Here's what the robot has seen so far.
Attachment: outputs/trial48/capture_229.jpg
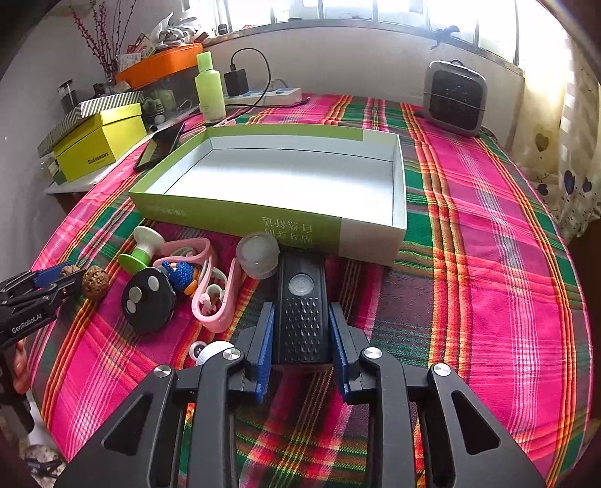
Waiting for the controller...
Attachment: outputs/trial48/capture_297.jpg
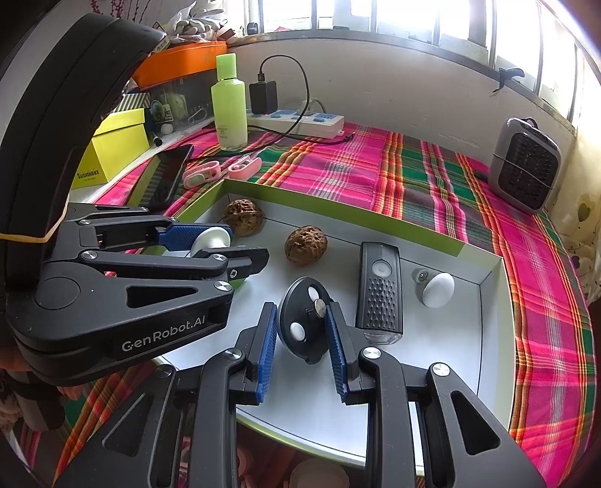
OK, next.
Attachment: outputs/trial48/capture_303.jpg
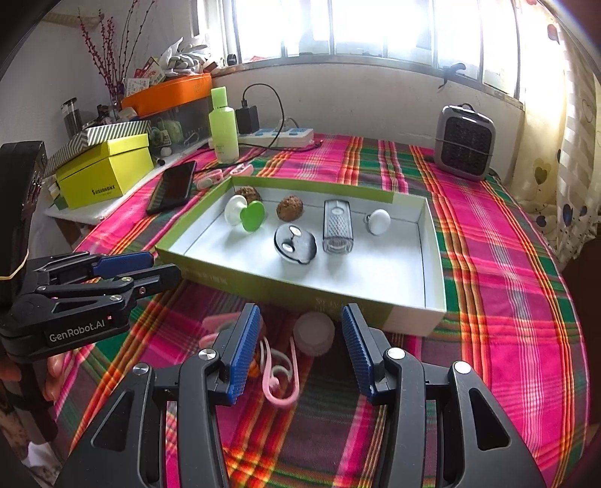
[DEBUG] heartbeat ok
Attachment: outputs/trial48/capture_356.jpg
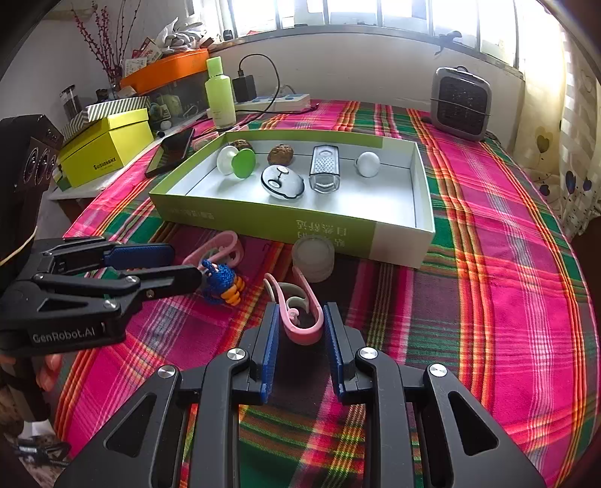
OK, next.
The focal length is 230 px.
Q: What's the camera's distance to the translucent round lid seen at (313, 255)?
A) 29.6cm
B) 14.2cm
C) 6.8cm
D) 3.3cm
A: B
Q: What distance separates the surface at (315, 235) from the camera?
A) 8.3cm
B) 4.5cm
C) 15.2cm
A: C
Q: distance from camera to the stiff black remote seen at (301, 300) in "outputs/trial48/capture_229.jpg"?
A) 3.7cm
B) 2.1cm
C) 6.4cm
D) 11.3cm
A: D
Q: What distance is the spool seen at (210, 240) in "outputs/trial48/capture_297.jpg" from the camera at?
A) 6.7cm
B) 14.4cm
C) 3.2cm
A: B
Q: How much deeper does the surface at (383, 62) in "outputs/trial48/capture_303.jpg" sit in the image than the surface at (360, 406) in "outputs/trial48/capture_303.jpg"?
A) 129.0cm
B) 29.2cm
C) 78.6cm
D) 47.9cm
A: B
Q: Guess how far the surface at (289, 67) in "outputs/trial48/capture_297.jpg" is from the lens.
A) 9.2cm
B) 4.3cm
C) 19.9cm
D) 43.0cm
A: D
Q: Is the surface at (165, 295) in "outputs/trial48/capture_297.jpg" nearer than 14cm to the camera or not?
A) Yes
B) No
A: A
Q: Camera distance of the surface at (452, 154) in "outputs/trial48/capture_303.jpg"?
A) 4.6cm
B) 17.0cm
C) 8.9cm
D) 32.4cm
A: D
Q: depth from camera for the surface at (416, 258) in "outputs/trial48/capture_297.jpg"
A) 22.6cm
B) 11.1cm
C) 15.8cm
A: C
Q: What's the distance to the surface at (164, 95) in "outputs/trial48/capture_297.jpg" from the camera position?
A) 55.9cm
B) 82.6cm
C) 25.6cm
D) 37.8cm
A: D
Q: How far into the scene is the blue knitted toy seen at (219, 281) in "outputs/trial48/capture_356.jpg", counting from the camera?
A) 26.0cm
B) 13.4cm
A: B
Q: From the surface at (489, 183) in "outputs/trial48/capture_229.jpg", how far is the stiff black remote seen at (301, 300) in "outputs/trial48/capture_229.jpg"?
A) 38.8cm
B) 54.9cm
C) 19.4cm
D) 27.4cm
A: D
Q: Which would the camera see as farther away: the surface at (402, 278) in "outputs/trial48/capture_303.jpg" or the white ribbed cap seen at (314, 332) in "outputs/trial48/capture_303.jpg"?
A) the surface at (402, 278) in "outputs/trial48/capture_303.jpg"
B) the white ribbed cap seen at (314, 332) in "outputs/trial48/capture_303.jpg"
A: A
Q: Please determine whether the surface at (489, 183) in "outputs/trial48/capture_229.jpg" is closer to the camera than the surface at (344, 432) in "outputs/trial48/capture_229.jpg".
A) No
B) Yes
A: A
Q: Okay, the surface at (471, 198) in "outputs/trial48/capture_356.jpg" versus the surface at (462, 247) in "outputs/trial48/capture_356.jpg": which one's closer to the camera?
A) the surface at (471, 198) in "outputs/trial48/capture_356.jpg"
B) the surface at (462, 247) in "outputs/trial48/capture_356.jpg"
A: B
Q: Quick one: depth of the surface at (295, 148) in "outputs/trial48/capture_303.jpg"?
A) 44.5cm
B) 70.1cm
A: A
